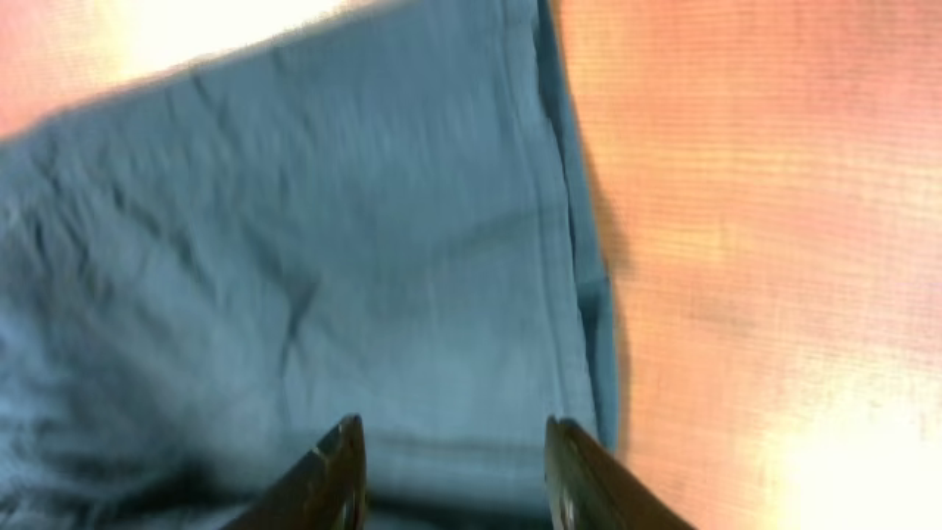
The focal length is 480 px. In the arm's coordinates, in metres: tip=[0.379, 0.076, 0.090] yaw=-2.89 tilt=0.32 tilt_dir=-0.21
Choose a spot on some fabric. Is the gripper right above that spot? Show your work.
Fabric: pixel (299, 242)
Spot straight below the gripper: (540, 281)
Gap right in the image ≈ -0.113 m
Gap up in the image ≈ 0.007 m
Image right, in the arm's axes = (cos(yaw), sin(yaw)) = (cos(-2.89), sin(-2.89)) = (-0.969, -0.249)
Image up, in the arm's axes = (-sin(yaw), cos(yaw)) = (0.249, -0.969)
Move = gap right × image right + gap up × image up = -0.113 × (-0.969, -0.249) + 0.007 × (0.249, -0.969) = (0.111, 0.021) m
Goal = tip + move = (0.379, 0.076) + (0.111, 0.021) = (0.490, 0.097) m
Distance to move = √(0.111² + 0.021²) = 0.113 m
Lined up (within 0.02 m)? 0.113 ≥ 0.02, so no
